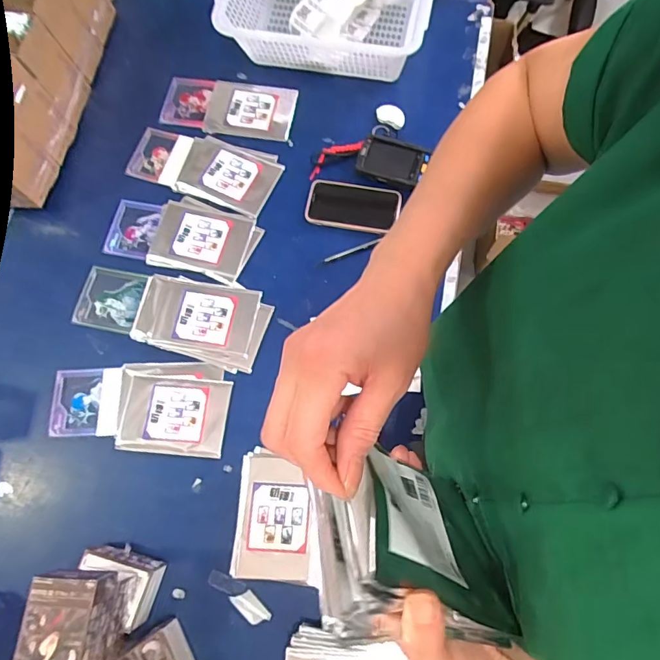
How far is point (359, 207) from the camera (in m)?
0.755
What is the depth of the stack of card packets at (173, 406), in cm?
68.4
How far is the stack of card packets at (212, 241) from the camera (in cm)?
75.7
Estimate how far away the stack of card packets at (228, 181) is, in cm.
79.3
